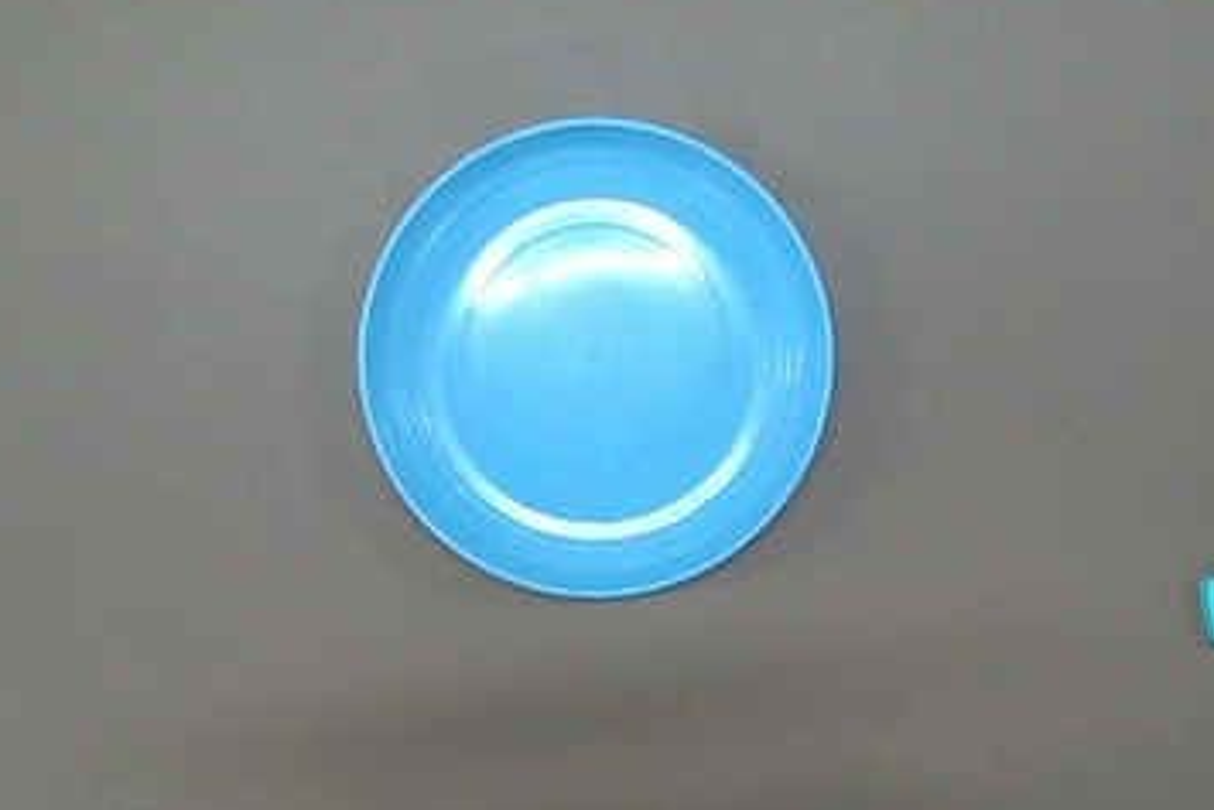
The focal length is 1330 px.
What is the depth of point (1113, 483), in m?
0.58
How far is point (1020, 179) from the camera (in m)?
0.56
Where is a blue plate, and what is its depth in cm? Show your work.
Pixel: (593, 316)
Edge pixels: (596, 121), (596, 596)
Size in pixels = 596 - 121 = 475 px
True size: about 19.6 cm
Depth = focal length * true size / size in pixels = 1330 * 19.6 / 475 = 54.9 cm
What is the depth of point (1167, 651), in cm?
58.8
